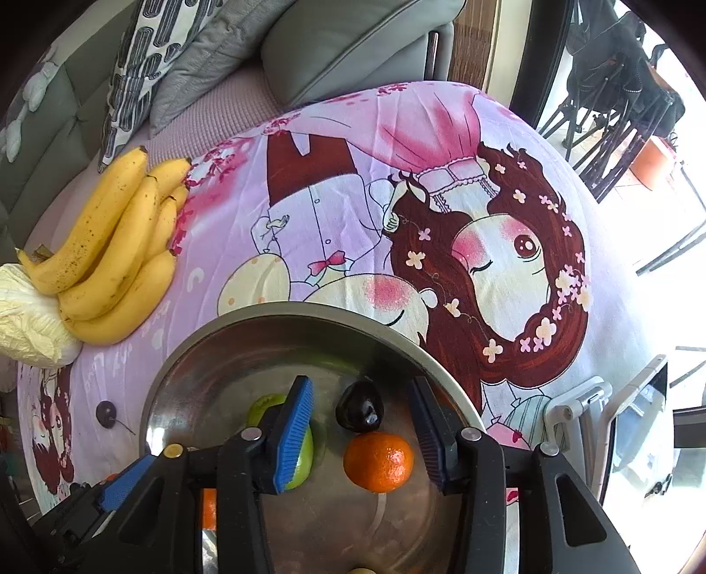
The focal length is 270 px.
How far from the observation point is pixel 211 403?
0.544ft

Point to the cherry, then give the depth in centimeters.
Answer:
(360, 412), 13.5 centimeters

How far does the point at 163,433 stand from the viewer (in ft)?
0.473

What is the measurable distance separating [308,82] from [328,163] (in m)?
0.151

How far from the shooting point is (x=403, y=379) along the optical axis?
142 millimetres

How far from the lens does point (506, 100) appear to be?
49.3 cm

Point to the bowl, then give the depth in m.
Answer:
(308, 316), 0.145 m

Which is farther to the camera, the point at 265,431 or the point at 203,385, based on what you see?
the point at 203,385

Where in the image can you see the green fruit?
(264, 405)

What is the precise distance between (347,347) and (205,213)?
19.6cm

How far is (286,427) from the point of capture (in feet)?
0.272

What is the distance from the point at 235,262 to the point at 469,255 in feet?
0.569

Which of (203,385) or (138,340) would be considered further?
(138,340)

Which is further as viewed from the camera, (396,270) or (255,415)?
(396,270)

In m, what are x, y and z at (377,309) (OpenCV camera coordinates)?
(0.012, -0.001, 0.166)

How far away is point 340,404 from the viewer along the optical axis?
0.472 ft

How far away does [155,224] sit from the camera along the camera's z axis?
0.613 ft

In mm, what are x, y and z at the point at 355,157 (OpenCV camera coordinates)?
(-2, -137, 214)

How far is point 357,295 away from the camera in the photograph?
0.559 ft

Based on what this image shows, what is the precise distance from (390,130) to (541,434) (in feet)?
0.934
